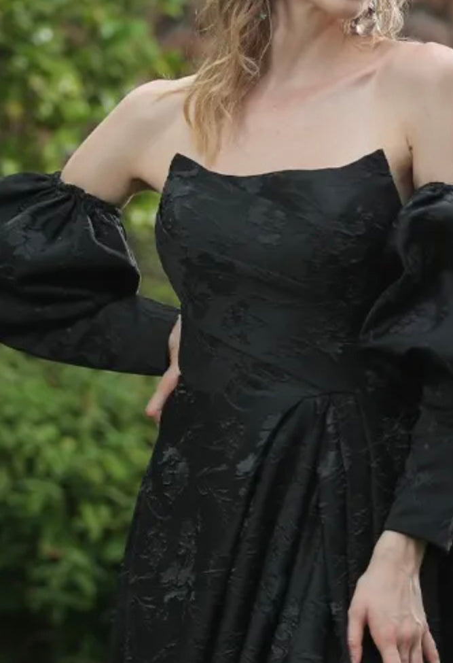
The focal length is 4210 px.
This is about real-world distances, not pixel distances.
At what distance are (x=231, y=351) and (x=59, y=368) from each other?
428cm

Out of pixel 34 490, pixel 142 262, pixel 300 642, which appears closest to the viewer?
pixel 300 642

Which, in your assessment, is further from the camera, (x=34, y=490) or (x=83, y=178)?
(x=34, y=490)

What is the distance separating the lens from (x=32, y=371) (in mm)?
9343

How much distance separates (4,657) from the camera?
28.5 feet

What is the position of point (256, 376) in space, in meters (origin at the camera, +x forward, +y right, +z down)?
(5.03, 0.04, 0.05)

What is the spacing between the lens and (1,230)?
5.59 meters

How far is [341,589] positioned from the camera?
15.9 feet

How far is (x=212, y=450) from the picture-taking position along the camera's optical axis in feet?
16.7

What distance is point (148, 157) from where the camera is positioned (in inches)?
213

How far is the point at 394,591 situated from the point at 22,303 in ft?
3.41

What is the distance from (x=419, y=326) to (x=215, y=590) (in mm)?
468

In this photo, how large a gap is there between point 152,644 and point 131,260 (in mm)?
688

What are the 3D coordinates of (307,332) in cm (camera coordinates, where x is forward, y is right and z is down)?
(496, 10, 0)

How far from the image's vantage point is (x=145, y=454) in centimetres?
850

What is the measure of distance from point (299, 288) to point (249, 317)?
0.12 meters

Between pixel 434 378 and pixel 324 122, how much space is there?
36 cm

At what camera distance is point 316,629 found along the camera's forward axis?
4.81 meters

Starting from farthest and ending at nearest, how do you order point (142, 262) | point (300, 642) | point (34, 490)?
point (142, 262), point (34, 490), point (300, 642)

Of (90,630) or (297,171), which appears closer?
(297,171)

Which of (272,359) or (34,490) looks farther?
(34,490)

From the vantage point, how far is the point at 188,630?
16.6 feet

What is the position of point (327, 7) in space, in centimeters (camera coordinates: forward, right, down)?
(495, 12, -38)
